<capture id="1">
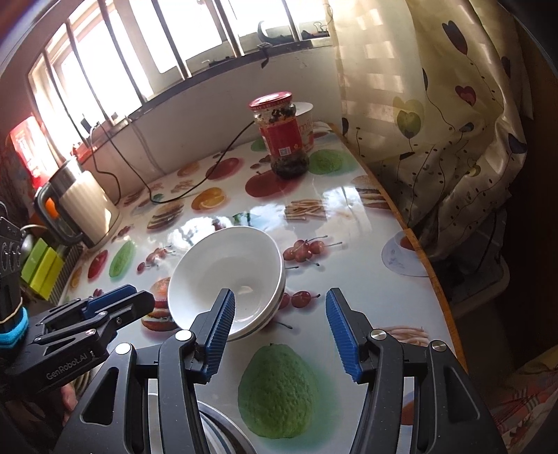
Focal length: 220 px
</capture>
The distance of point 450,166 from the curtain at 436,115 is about 100mm.
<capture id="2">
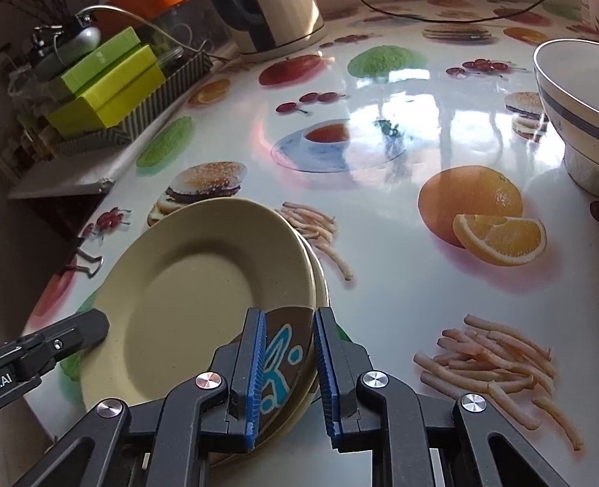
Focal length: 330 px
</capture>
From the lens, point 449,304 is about 140mm away.
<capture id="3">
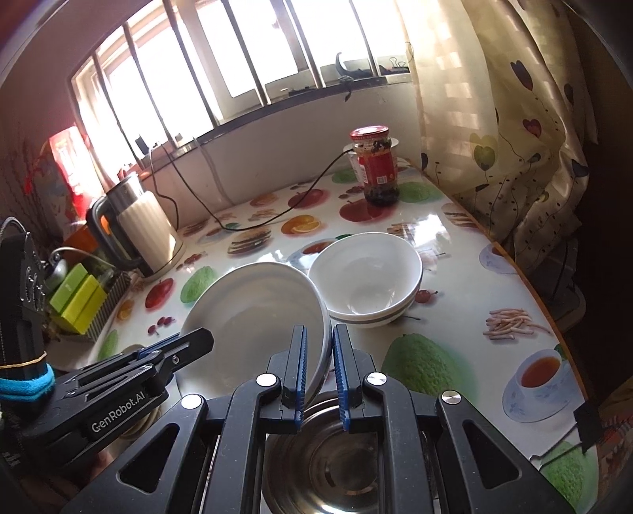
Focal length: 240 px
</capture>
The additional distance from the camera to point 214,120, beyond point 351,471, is 357mm.
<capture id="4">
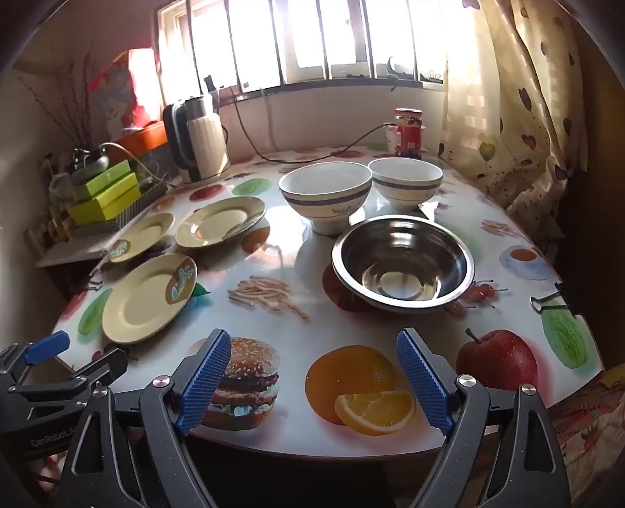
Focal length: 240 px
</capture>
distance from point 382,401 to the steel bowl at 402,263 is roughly 140mm
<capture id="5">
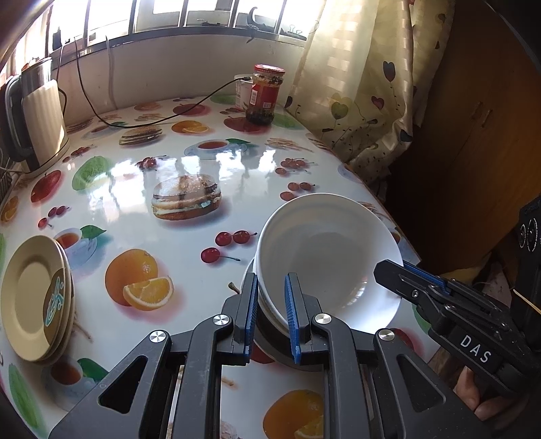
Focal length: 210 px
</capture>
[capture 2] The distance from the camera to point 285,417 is 106mm.
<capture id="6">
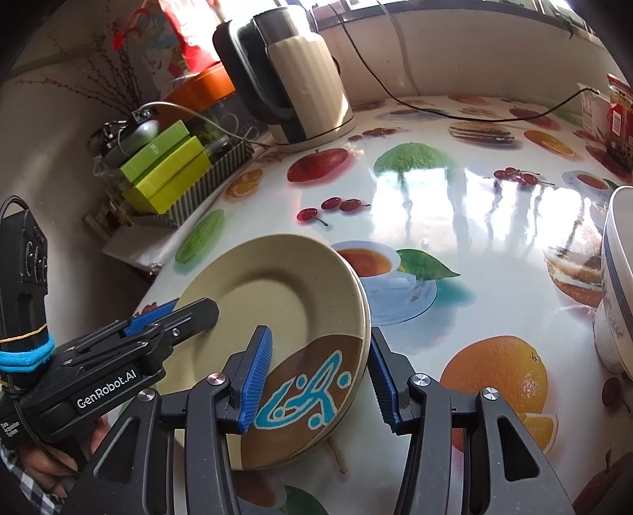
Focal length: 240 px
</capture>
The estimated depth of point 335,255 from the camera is 130mm.
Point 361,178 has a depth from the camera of 234mm.
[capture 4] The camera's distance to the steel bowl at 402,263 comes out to 234mm.
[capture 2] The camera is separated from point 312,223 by 198mm.
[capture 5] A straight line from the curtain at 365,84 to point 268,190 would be 528mm long.
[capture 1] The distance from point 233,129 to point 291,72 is 205mm.
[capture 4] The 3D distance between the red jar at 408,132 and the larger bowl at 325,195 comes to 372mm.
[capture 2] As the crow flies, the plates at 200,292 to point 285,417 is 80mm.
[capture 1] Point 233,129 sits 490mm from the camera.
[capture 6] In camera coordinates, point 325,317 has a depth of 116mm.
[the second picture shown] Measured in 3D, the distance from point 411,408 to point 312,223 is 143mm.
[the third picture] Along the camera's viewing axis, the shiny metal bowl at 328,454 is 155mm out.
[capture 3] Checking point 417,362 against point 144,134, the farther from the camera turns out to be point 144,134.
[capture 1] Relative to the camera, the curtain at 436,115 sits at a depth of 255mm.
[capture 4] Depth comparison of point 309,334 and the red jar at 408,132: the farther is the red jar at 408,132.
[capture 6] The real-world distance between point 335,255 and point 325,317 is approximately 34mm.
